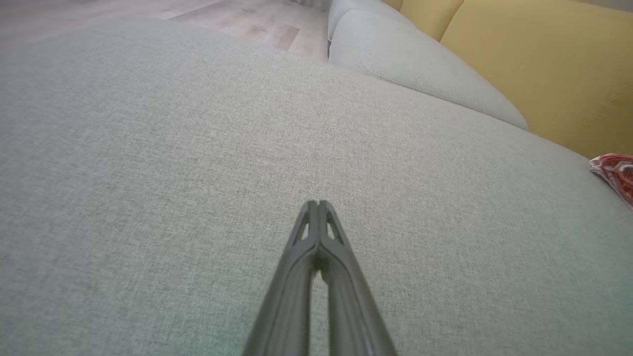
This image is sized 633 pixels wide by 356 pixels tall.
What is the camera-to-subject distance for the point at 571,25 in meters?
0.661

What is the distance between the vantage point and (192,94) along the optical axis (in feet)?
0.724

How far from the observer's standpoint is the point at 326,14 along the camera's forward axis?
9.485 feet

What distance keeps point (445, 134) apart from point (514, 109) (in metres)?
0.629

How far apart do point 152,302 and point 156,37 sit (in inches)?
13.23

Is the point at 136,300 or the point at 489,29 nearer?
the point at 136,300

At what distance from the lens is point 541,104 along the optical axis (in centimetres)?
69.9

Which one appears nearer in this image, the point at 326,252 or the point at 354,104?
the point at 326,252

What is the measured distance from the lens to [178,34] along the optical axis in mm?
329

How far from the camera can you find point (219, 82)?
0.246 metres

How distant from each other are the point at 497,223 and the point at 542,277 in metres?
0.053

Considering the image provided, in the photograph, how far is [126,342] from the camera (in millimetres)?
107

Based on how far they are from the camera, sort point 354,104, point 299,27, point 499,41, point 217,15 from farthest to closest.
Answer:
point 299,27 → point 217,15 → point 499,41 → point 354,104

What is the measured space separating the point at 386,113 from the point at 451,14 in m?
1.597

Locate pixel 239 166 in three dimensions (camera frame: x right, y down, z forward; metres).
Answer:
(-0.056, -0.016, 0.178)

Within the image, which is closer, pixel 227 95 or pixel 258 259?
pixel 258 259

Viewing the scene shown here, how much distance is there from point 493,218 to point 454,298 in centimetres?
9.8

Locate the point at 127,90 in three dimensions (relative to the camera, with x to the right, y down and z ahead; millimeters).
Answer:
(-164, -85, 204)

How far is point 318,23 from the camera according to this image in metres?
2.381

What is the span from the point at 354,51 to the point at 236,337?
811 millimetres

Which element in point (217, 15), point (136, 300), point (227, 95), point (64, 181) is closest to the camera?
point (136, 300)

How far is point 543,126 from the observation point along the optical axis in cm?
68.0

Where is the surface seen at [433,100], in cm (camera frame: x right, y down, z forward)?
(19.5, -14.7, 39.8)
